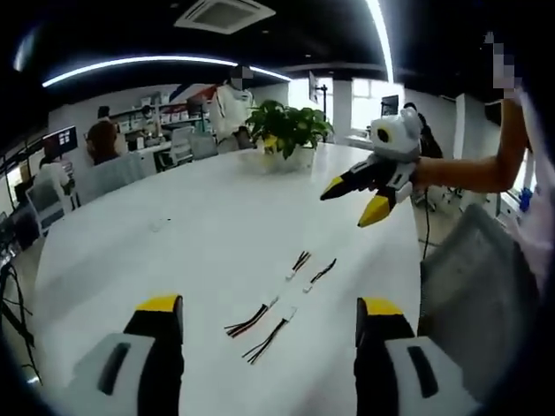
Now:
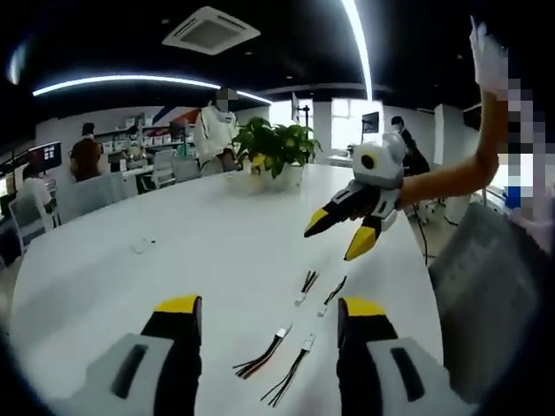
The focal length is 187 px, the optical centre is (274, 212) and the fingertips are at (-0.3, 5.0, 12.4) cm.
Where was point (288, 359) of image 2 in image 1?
[270, 325]
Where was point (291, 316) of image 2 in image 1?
[279, 290]
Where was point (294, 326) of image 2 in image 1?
[280, 298]
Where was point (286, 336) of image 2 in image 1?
[272, 306]
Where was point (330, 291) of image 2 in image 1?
[317, 271]
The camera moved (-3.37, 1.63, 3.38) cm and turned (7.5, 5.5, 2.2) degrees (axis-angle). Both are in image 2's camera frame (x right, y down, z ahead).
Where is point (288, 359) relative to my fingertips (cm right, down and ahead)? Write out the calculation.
Match in image 1: (270, 325)
Lens distortion: too large to triangulate
Estimated depth ≈ 15.6 cm
Right of the camera ≈ 1.6 cm
Down from the camera ≈ 15.9 cm
Offset = (right, down, depth) - fingertips = (1.6, 15.9, 15.6) - (-0.3, 5.0, 12.4) = (1.9, 10.9, 3.2) cm
Between the fingers? no
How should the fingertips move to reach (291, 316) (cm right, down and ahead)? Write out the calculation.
Match in image 1: (279, 290)
Lens distortion: significant, but it mostly cancels in the depth
Without the rotation = (279, 290) rotated by (-7.5, -5.5, -2.2) degrees = (264, 321)
Shift in x = 264 - 291 = -27 px
Pixels from centre = 264 - 274 = -10 px
Depth = (focal length × move right - pixels from centre × move ahead) / shift = (187 × (-3.37) - (-10) × 3.38) / (-27) = (-630.19 - (-33.8)) / (-27) = -596.39 / (-27) = 22.1 cm
Right of the camera ≈ 2.3 cm
Down from the camera ≈ 14.0 cm
Offset = (right, down, depth) - fingertips = (2.3, 14.0, 22.1) - (-0.3, 5.0, 12.4) = (2.6, 9.0, 9.7) cm
Between the fingers? no
